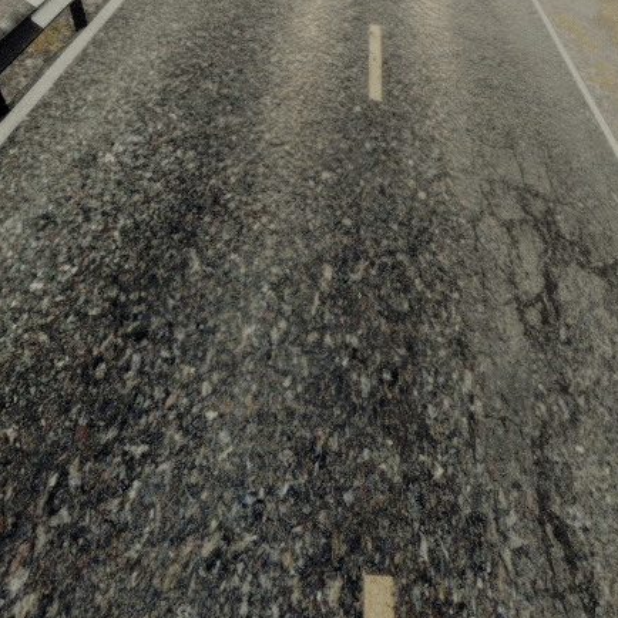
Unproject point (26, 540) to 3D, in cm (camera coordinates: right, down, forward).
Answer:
(-149, 123, 270)

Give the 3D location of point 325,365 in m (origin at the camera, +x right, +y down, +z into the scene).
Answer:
(0.14, 0.41, 3.43)

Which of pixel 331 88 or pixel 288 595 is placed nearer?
pixel 288 595

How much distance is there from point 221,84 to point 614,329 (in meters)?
5.05

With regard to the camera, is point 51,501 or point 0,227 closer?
point 51,501

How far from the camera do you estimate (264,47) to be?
6.06m

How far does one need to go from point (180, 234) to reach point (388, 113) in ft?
10.2

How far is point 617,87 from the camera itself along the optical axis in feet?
24.0

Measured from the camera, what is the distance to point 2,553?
8.76 feet

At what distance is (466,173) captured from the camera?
5.03 m

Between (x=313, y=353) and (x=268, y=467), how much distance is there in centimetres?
88

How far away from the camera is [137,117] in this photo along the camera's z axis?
494 cm

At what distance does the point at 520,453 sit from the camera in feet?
10.5

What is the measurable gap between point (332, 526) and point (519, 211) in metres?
3.79

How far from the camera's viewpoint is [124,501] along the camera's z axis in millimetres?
2827

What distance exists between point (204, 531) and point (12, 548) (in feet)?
3.18

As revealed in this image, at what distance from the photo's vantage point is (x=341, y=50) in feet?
20.6

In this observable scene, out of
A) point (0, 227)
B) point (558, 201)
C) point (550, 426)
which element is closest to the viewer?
point (550, 426)

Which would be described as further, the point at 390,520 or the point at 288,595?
the point at 390,520

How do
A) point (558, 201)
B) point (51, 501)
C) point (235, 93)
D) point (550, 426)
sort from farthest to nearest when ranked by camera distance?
point (235, 93) > point (558, 201) > point (550, 426) > point (51, 501)

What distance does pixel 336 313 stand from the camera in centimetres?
370

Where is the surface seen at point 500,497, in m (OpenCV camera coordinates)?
(1.30, 1.27, 3.00)

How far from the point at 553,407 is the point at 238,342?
2.49 metres
